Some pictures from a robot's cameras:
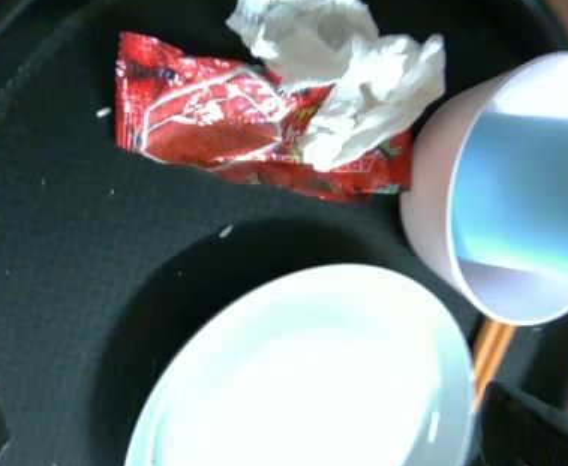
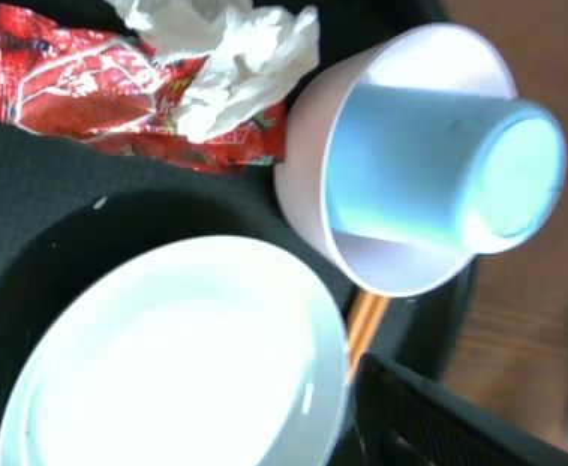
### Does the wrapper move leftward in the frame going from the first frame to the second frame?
yes

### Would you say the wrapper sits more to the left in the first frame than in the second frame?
no

